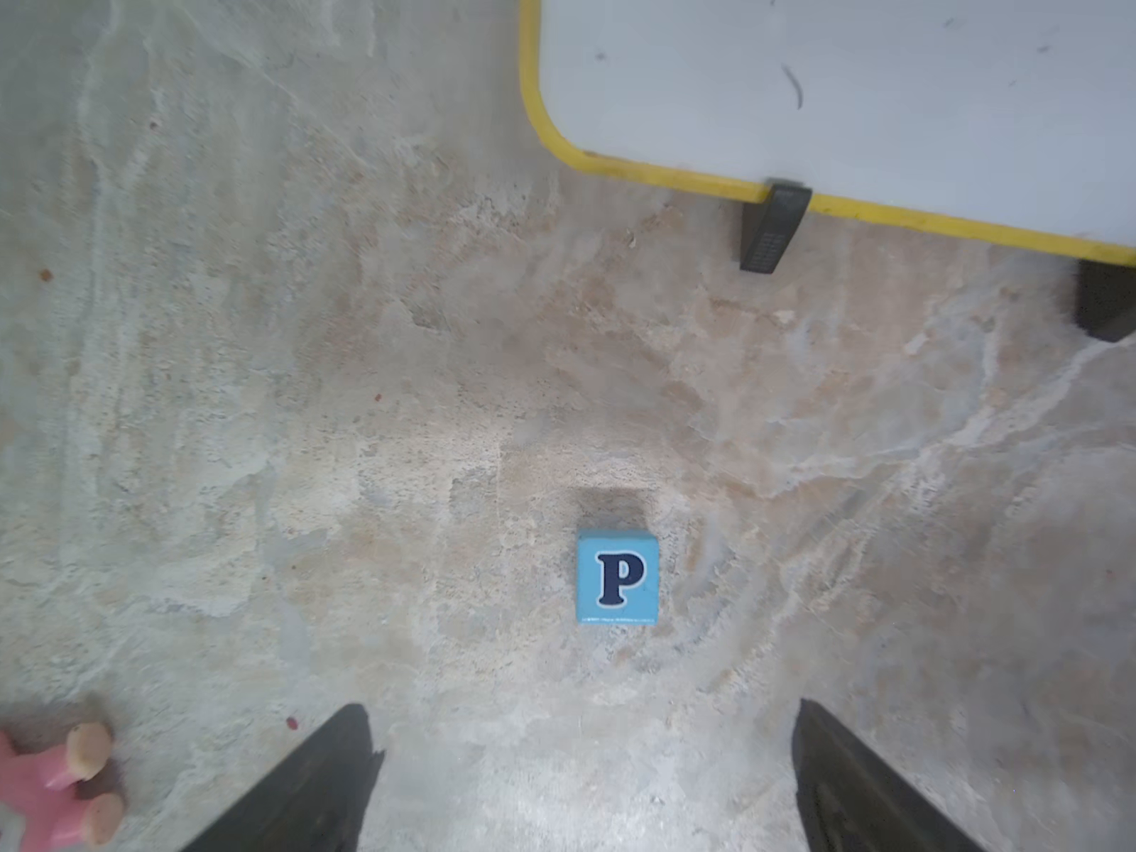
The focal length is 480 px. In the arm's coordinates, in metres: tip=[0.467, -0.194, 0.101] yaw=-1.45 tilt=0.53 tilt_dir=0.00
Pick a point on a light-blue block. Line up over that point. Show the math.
Light-blue block: pixel (616, 554)
Where the gripper would land: (571, 606)
Error right in the picture ≈ 0.015 m
Error up in the picture ≈ 0.020 m
Picture right, in the arm's axes = (cos(yaw), sin(yaw)) = (cos(-1.45), sin(-1.45)) = (0.121, -0.993)
Picture up, in the arm's axes = (-sin(yaw), cos(yaw)) = (0.993, 0.121)
Move = error right · picture right + error up · picture up = 0.015 · (0.121, -0.993) + 0.020 · (0.993, 0.121) = (0.022, -0.012) m
Goal = tip + move = (0.467, -0.194) + (0.022, -0.012) = (0.489, -0.206) m
Length of the move = √(0.022² + (-0.012)²) = 0.025 m
Lined up already (within 0.02 m)? 0.025 ≥ 0.02, so no
